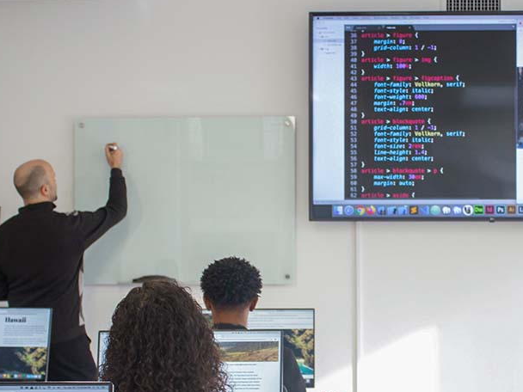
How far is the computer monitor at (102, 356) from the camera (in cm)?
330.3
